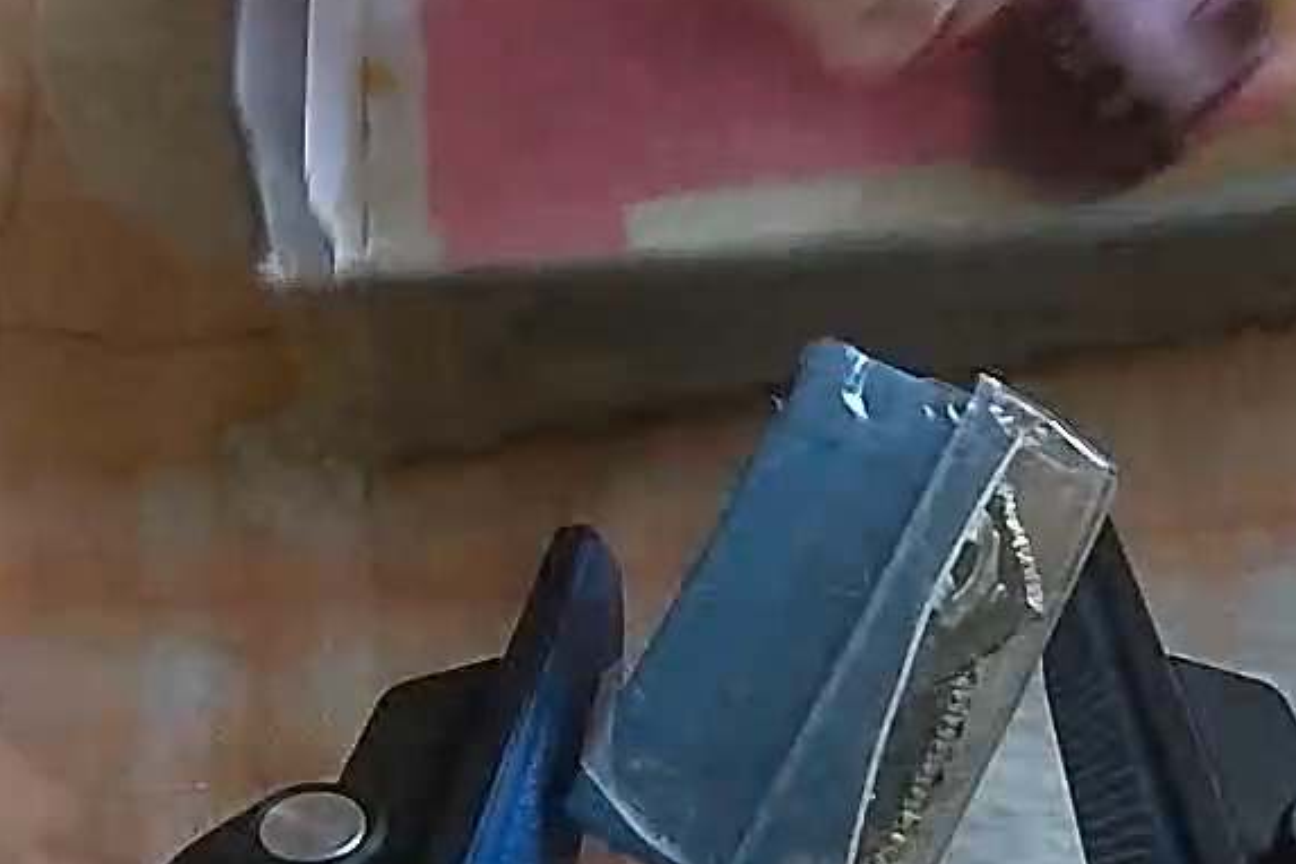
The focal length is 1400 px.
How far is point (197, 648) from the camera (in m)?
0.14
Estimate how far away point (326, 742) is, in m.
0.14
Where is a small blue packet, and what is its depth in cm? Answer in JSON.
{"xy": [795, 745], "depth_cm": 8.8}
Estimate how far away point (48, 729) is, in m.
0.13
